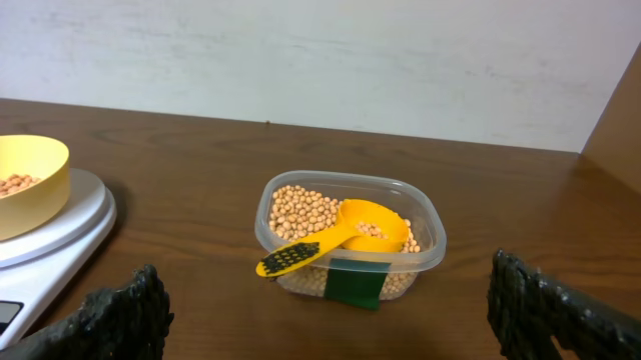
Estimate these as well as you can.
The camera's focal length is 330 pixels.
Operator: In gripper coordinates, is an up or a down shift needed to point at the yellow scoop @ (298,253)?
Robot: Down
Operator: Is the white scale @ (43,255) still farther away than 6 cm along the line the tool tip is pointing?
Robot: Yes
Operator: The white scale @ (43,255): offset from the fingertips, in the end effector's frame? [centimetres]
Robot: Left 22.8 cm, down 9.8 cm, forward 14.3 cm
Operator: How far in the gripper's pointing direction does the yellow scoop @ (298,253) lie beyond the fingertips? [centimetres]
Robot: 11.0 cm
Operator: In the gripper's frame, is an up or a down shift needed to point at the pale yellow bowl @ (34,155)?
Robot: Down
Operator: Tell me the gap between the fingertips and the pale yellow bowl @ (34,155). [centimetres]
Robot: 35.2 cm
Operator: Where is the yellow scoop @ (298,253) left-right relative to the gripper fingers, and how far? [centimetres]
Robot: Left 1.3 cm
